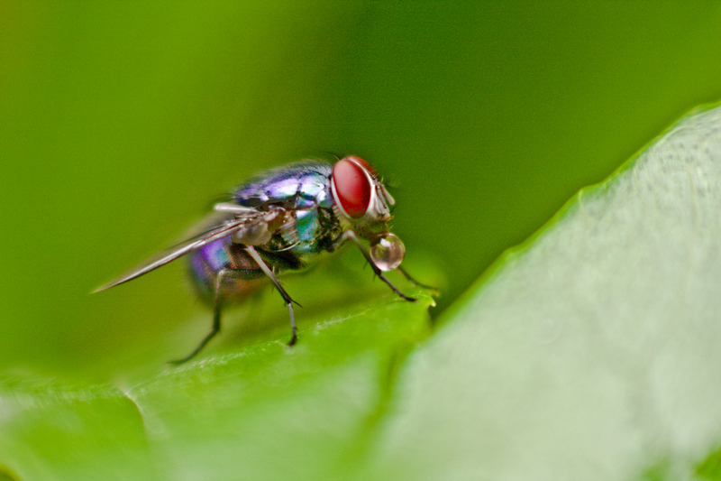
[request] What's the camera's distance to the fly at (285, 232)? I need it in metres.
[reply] 0.029 m from the camera.
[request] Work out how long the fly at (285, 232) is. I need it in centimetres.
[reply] Somewhere around 1.1 cm.
